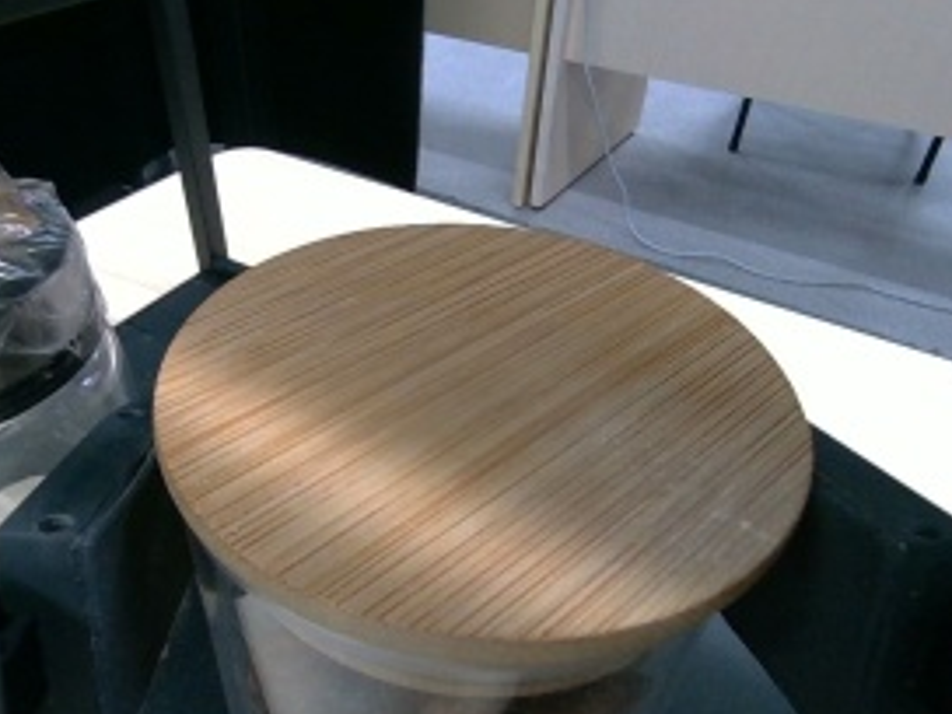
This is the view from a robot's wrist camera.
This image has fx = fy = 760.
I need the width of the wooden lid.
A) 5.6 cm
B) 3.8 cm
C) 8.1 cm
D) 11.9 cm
A
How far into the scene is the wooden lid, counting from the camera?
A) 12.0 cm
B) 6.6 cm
B
